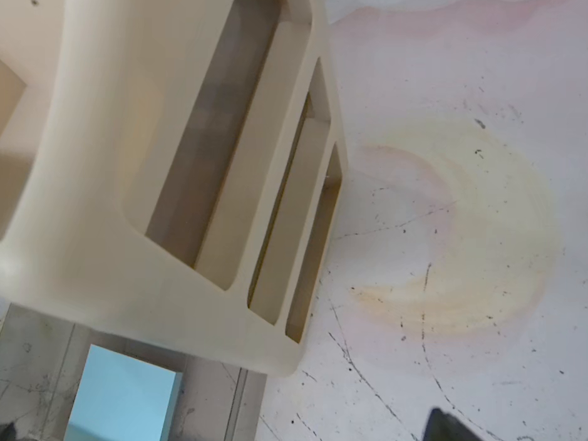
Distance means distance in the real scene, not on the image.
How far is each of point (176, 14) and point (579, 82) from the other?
0.334 meters

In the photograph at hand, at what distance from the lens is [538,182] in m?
0.318

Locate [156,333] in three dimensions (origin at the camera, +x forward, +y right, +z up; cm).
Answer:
(10.7, -3.7, -2.8)

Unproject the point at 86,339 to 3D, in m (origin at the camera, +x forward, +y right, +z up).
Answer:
(0.333, -0.177, -0.094)

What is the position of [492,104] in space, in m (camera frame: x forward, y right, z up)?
(0.343, 0.143, 0.081)

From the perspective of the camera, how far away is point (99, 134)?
0.234 feet

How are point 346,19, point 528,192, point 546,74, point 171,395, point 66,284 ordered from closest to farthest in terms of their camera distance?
point 66,284
point 171,395
point 528,192
point 546,74
point 346,19

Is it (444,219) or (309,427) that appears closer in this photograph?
(309,427)

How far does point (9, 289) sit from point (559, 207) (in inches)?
12.88

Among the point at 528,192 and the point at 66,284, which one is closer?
the point at 66,284

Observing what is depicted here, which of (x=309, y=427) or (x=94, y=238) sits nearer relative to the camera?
(x=94, y=238)

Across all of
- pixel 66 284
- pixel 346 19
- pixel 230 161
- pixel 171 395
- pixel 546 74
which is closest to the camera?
pixel 66 284

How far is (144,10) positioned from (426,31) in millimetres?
348

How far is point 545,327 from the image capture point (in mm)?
287

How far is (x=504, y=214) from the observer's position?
31.4 cm

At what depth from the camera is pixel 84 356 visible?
32.9 centimetres

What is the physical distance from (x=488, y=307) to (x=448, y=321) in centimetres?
2.5

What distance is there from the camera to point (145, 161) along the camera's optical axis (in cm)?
9.4

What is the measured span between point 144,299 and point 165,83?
0.048 metres

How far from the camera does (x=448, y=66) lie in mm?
361

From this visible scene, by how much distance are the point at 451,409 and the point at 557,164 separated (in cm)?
16.9

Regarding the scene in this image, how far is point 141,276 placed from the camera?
3.61 inches

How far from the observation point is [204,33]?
0.358 ft
